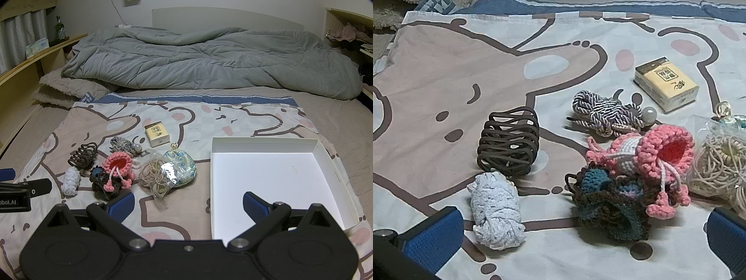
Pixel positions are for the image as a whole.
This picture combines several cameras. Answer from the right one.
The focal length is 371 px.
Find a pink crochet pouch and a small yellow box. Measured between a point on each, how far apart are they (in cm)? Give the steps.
Pink crochet pouch: at (653, 154), depth ≈ 30.4 cm
Small yellow box: at (667, 83), depth ≈ 46.0 cm
Gap across the image ≈ 9.0 cm
Depth gap = 46.0 − 30.4 = 15.6 cm
Straight-line distance = √(gap across the image² + depth gap²) = √(9.0² + 15.6²) = 18.0 cm
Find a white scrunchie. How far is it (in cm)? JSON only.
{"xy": [496, 211], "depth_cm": 32.1}
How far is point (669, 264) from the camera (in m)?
0.313
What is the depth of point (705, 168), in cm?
35.5
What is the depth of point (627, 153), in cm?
34.7
